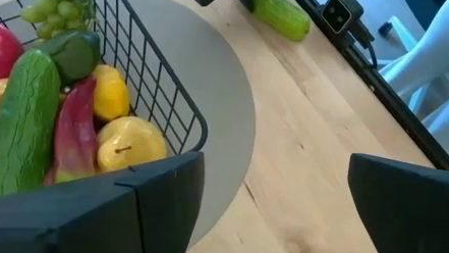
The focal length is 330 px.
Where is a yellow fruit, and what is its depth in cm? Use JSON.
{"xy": [129, 138], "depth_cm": 30.6}
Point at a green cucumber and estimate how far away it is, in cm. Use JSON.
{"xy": [16, 163], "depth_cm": 24.5}
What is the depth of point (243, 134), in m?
0.402
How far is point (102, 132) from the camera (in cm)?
30.9
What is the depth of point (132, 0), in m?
0.457
